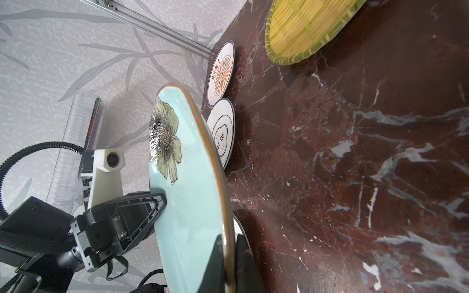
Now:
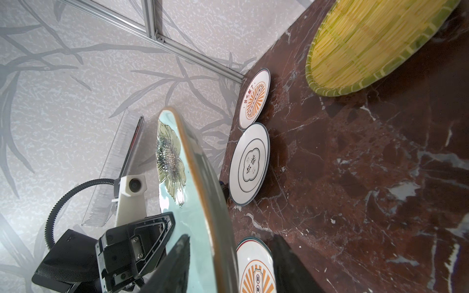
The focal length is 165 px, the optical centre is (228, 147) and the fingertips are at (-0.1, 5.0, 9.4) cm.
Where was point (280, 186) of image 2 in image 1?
[246, 159]
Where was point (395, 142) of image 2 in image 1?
[337, 105]
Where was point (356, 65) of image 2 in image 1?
[307, 31]
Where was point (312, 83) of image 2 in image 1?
[270, 52]
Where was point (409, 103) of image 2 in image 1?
[349, 67]
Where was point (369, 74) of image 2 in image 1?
[317, 39]
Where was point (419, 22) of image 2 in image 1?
out of view
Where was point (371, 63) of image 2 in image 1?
[320, 29]
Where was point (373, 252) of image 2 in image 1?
[317, 205]
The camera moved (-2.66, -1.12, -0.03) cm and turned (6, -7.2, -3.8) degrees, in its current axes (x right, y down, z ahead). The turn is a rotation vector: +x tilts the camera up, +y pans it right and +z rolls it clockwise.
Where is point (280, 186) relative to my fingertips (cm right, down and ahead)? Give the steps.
Match in image 1: (246, 159)
Lens distortion: small
Without the rotation = (246, 159) rotated by (-6, 7.2, 3.8) degrees = (266, 179)
Disparity in x = 266 - 280 = -14 px
Pixels from centre = 266 - 228 = 38 px
Depth = (focal length * move right - pixels from centre * move ahead) / disparity = (165 * (-2.66) - 38 * (-0.03)) / (-14) = (-438.9 - (-1.14)) / (-14) = -437.76 / (-14) = 31.3 cm
Right of the camera: about 9.9 cm
Down from the camera: about 6.9 cm
From the fingertips = (right, down, depth) - fingertips = (9.9, 6.9, 31.3) - (-0.1, 5.0, 9.4) = (10.0, 1.9, 21.9) cm
If I closed now, would that point be between the fingertips? no
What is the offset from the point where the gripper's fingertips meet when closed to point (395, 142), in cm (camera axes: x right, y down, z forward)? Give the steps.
Match in image 1: (337, 105)
Lens distortion: small
Without the rotation = (337, 105) rotated by (-6, 7.2, 3.8) degrees = (369, 128)
Disparity in x = 369 - 395 = -26 px
Pixels from centre = 369 - 228 = 141 px
Depth = (focal length * move right - pixels from centre * move ahead) / disparity = (165 * (-2.66) - 141 * (-0.03)) / (-26) = (-438.9 - (-4.23)) / (-26) = -434.67 / (-26) = 16.7 cm
Right of the camera = (x - centre x) * depth / focal length = (395 - 228) * 16.7 / 165 = 16.9 cm
Down from the camera = (y - centre y) * depth / focal length = (142 - 147) * 16.7 / 165 = -0.5 cm
From the fingertips = (right, down, depth) - fingertips = (16.9, -0.5, 16.7) - (-0.1, 5.0, 9.4) = (17.0, -5.5, 7.3) cm
If I closed now, would that point be between the fingertips? no
